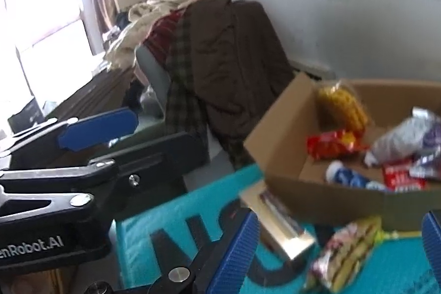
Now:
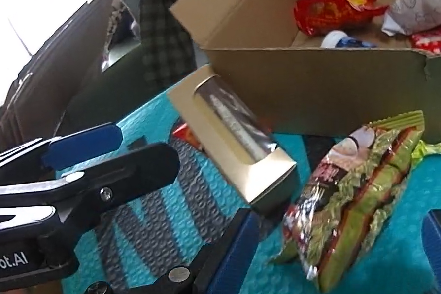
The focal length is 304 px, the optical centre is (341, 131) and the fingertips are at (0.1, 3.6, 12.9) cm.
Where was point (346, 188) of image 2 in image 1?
[343, 251]
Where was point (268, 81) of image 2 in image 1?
[300, 195]
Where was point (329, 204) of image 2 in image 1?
[336, 258]
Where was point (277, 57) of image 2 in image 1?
[305, 184]
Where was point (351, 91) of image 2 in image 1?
[345, 205]
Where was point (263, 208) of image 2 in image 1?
[294, 264]
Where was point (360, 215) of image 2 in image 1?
[349, 264]
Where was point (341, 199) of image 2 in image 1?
[341, 255]
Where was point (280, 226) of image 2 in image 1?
[301, 275]
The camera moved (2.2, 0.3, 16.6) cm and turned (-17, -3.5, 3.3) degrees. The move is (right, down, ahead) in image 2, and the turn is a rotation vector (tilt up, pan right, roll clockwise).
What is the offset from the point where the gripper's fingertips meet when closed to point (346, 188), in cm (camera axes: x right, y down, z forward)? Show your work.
Same point in image 1: (343, 251)
Lens distortion: too large to triangulate
Estimated depth ≈ 13.5 cm
Right of the camera = (x − centre x) × depth / focal length = (346 − 341) × 13.5 / 304 = 0.2 cm
Down from the camera = (y − centre y) × depth / focal length = (188 − 131) × 13.5 / 304 = 2.5 cm
From the fingertips = (right, down, depth) − fingertips = (0.2, 2.5, 13.5) − (0.1, 3.6, 12.9) = (0.1, -1.1, 0.6) cm
Between the fingers? maybe
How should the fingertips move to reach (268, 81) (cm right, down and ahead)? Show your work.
Same point in image 1: (300, 195)
Lens distortion: small
Without the rotation = (300, 195) rotated by (17, 3.5, -3.3) degrees = (321, 105)
Disparity in x = 321 − 268 = 53 px
Pixels from centre = 321 − 341 = -20 px
Depth = (focal length × move right − pixels from centre × move ahead) / disparity = (304 × 2.2 − (-20) × 16.6) / 53 = (668.8 − (-332)) / 53 = 1000.8 / 53 = 18.9 cm
Right of the camera ≈ -4.7 cm
Down from the camera ≈ -3.2 cm
From the fingertips = (right, down, depth) − fingertips = (-4.7, -3.2, 18.9) − (0.1, 3.6, 12.9) = (-4.8, -6.8, 6.0) cm
Between the fingers? no
